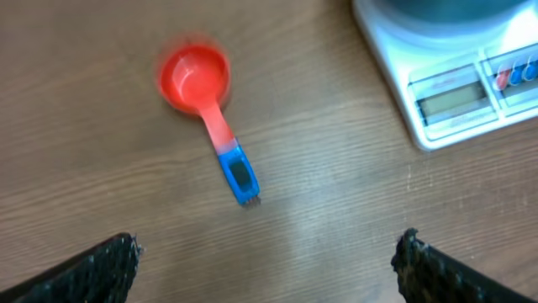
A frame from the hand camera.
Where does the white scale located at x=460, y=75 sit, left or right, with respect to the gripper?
right
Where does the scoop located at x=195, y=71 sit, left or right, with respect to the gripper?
left
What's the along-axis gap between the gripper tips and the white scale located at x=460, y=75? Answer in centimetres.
17.9
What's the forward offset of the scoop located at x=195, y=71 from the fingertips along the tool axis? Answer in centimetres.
19.7
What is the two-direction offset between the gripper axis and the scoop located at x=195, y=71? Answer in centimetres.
left by 7.1 / up by 2.7
